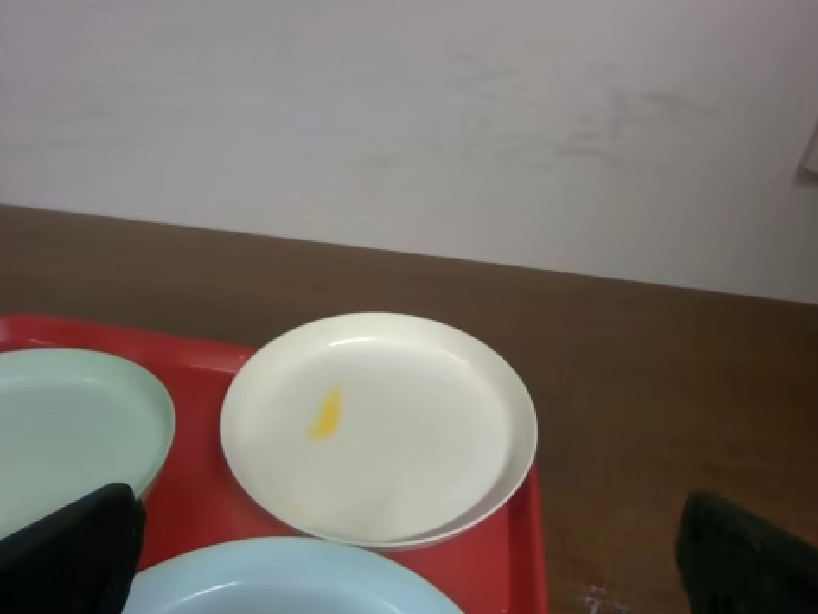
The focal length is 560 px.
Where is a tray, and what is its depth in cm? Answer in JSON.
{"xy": [483, 568], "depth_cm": 28.1}
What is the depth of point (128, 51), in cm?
55.7
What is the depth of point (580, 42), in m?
0.516
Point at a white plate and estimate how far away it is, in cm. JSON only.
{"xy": [383, 478], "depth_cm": 32.2}
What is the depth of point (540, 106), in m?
0.545
